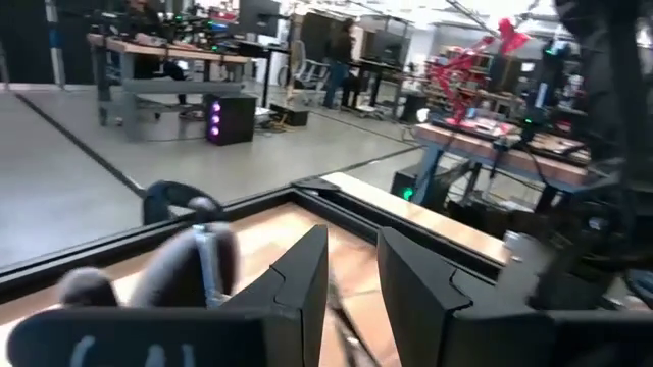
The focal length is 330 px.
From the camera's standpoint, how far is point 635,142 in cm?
29.8

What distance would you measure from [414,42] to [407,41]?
5.59 inches

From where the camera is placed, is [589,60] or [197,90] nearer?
[589,60]

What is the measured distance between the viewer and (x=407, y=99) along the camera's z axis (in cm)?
487.2

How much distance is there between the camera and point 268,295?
0.06m

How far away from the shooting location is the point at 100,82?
286.3 cm

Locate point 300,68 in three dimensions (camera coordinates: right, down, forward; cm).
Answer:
(-38.9, -161.1, 453.2)

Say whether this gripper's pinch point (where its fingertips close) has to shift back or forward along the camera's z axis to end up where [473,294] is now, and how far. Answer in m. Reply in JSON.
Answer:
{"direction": "back", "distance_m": 0.045}

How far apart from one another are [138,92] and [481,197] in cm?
279.9

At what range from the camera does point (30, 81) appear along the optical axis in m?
3.46

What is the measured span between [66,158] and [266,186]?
1465 mm

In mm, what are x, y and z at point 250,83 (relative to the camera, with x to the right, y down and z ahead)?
(-985, -1296, 4147)

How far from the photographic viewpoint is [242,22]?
11.825ft

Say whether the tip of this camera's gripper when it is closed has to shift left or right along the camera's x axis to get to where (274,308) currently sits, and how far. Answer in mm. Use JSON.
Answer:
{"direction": "left", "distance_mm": 19}

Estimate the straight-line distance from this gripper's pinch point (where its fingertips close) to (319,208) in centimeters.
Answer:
37.4

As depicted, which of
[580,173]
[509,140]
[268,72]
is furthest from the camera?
[268,72]

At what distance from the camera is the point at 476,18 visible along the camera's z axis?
440.6 centimetres

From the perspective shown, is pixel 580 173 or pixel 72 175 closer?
pixel 580 173

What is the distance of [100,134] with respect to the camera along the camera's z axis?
288.6cm

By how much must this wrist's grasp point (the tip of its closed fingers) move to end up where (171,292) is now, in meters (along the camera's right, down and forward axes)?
(-0.078, 0.027, 0.032)

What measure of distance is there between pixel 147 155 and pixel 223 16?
1893 millimetres

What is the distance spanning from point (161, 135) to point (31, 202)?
4.688 feet

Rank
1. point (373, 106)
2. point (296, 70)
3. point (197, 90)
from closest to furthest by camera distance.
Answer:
point (197, 90), point (296, 70), point (373, 106)

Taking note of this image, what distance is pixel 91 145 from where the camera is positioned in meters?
2.63

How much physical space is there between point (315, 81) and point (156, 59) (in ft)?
7.56

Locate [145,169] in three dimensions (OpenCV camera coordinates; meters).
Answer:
(-1.332, -0.118, 2.385)

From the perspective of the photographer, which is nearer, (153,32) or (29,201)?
(29,201)
